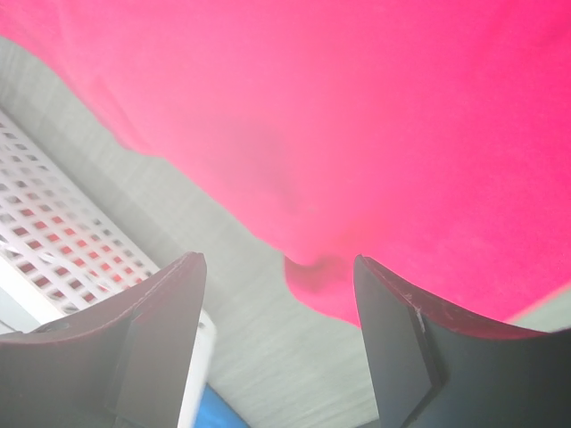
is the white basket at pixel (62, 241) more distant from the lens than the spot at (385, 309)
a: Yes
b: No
a
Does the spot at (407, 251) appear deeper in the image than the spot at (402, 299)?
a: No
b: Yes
b
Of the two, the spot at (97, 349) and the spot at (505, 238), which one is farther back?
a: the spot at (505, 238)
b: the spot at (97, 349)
a
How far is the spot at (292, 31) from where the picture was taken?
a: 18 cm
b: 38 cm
a
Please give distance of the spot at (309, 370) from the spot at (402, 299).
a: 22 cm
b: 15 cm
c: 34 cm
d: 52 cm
a
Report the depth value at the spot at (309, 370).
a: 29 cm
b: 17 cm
a
